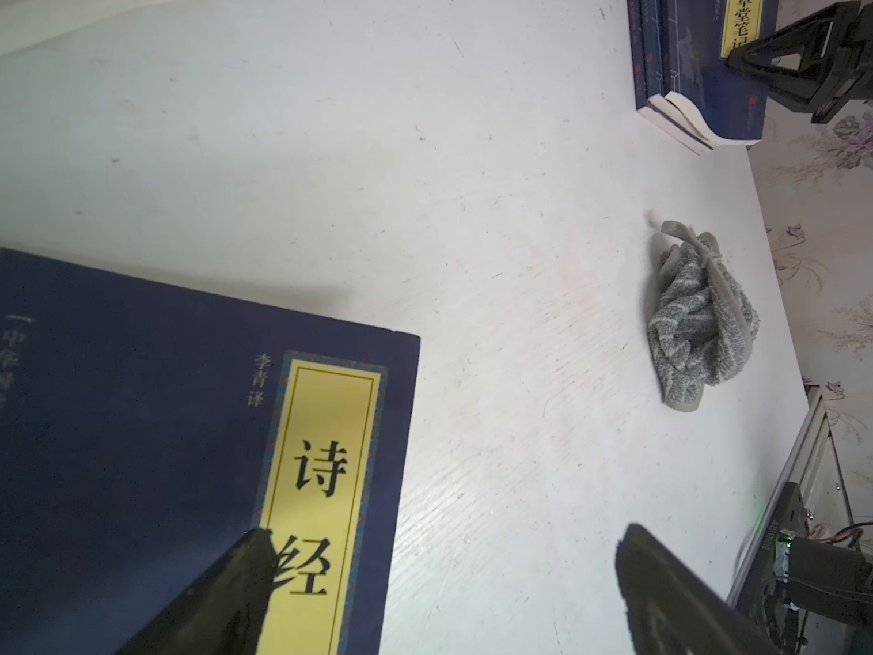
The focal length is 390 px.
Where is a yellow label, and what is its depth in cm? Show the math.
Pixel: (326, 421)
Edge pixels: (261, 515), (356, 530)
Apparent size = sqrt((356 - 261)^2 + (530 - 515)^2) = 96 px
Physical size: about 3.1 cm
Depth = focal length * physical size / apparent size = 390 * 3.1 / 96 = 12.6 cm
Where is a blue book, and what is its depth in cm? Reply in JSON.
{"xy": [131, 419], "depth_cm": 11.4}
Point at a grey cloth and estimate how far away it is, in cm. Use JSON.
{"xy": [703, 327], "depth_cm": 30.3}
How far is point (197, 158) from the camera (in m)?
0.142
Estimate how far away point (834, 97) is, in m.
0.350
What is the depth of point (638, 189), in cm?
33.1
